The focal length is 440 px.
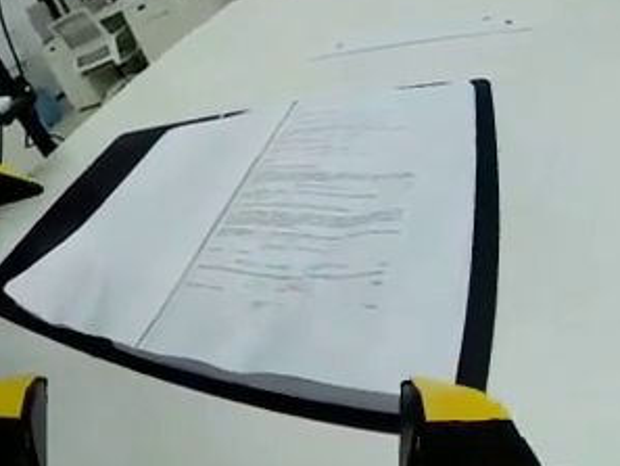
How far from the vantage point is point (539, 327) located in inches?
7.88

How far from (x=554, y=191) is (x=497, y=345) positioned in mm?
118

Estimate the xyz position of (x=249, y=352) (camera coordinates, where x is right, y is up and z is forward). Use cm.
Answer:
(-3.1, -6.4, 23.1)

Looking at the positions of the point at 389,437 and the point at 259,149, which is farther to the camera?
the point at 259,149

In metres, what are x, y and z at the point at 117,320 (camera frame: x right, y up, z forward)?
(-0.130, -0.063, 0.281)

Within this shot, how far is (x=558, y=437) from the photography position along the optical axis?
0.157 meters

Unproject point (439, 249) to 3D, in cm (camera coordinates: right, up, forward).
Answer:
(7.4, -1.0, 24.5)

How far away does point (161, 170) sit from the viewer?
44.7 centimetres

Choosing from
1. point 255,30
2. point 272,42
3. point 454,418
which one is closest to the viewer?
point 454,418

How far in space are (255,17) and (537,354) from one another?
2.887 feet

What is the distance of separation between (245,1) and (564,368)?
1.145 meters

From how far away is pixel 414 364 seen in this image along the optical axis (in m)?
0.197

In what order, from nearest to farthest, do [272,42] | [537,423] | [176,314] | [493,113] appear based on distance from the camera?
[537,423]
[176,314]
[493,113]
[272,42]

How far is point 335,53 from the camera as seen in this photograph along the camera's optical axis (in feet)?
1.798

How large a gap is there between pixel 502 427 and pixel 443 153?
256mm

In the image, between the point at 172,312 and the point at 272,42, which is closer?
the point at 172,312

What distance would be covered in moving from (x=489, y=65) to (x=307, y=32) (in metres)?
0.354

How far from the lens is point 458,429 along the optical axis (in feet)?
0.265

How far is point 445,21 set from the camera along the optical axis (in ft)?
1.691

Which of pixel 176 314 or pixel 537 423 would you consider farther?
pixel 176 314

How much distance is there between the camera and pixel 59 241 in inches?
16.17

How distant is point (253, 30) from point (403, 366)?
2.465 feet

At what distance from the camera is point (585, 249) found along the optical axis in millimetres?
220
